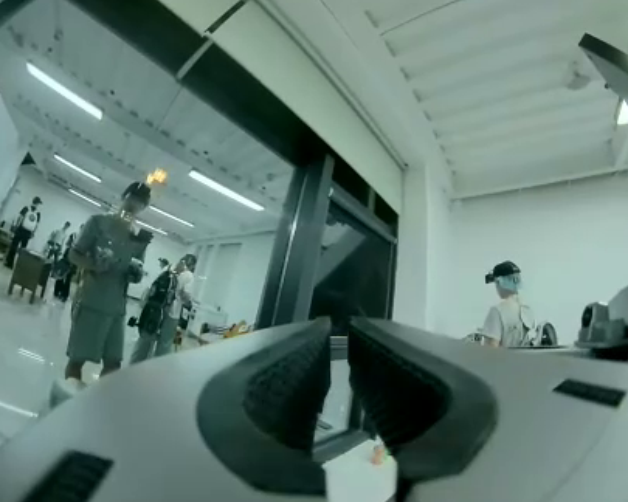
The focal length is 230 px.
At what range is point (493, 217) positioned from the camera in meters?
2.064

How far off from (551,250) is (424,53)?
7.028 ft

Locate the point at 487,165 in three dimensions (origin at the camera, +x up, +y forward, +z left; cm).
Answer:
(83.5, 193.3, -180.4)

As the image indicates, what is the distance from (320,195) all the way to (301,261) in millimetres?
327

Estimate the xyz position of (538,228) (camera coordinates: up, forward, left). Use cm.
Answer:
(12.4, 174.3, -222.7)

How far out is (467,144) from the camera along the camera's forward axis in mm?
1778

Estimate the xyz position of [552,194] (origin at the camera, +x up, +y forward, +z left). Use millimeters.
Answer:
(469, 1668, -2452)

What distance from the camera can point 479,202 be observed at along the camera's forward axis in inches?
86.13

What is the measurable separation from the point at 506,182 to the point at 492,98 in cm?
106.1

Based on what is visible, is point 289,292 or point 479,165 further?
point 479,165

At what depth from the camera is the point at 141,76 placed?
5.808 feet

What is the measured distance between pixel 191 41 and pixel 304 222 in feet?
3.195

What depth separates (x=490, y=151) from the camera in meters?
1.751

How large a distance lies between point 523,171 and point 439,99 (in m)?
1.353

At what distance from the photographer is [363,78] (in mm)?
1094

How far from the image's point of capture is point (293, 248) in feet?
3.594

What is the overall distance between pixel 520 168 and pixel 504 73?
3.955 feet

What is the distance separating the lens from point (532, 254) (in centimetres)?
175.9

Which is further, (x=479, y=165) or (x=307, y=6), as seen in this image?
(x=479, y=165)

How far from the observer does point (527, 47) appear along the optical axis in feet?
2.500
